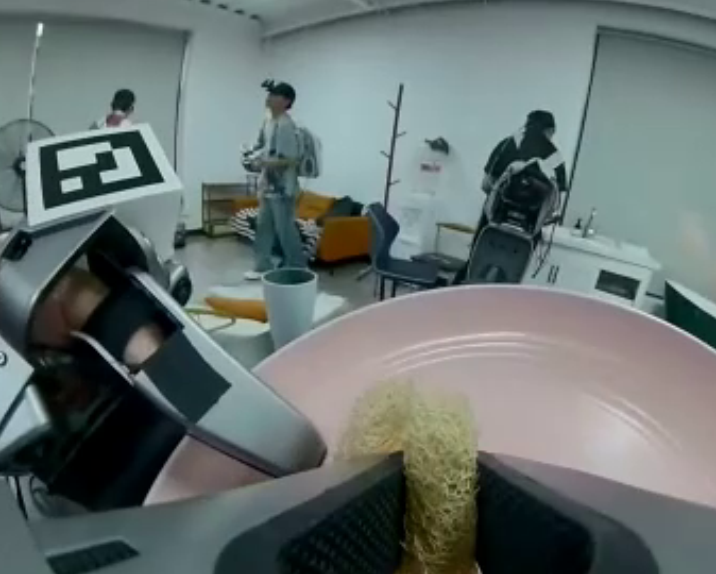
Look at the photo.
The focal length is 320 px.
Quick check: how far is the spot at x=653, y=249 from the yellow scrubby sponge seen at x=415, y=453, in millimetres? 2868 millimetres
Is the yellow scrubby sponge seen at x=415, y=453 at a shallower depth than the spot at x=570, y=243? Yes
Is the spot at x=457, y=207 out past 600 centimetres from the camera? No
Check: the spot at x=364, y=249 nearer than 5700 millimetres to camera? Yes
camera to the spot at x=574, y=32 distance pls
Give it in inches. 71.5 inches
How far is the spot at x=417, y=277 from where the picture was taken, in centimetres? 198.0 centimetres
